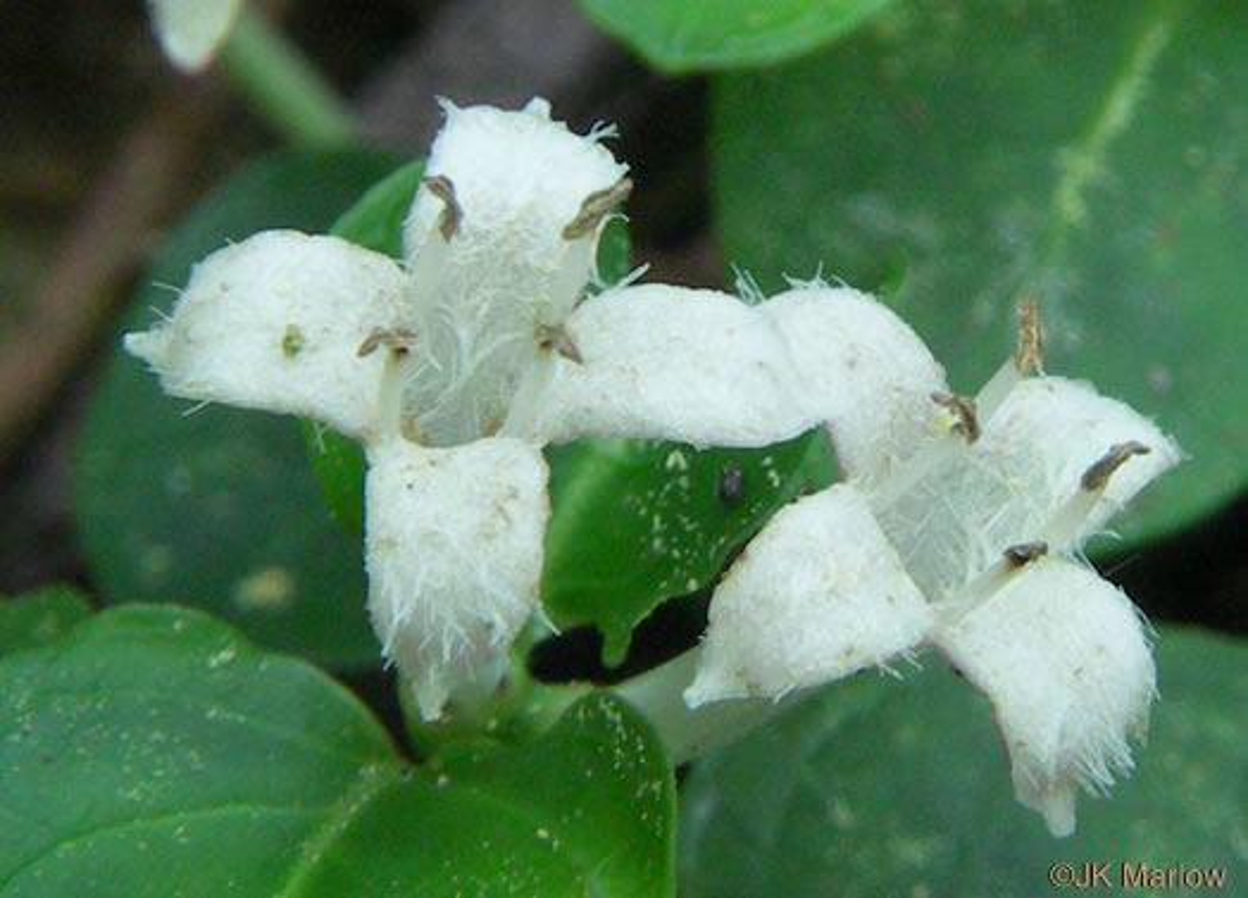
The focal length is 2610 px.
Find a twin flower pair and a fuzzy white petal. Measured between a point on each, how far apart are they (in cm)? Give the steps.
Twin flower pair: at (699, 379), depth ≈ 5.5 cm
Fuzzy white petal: at (496, 258), depth ≈ 6.0 cm
Gap in the image plane ≈ 0.5 cm
Depth gap = 6.0 - 5.5 = 0.5 cm
Straight-line distance = √(gap in the image plane² + depth gap²) = √(0.5² + 0.5²) = 0.7 cm
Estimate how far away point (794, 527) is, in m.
0.055
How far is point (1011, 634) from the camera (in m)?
0.056
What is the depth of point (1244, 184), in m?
0.080
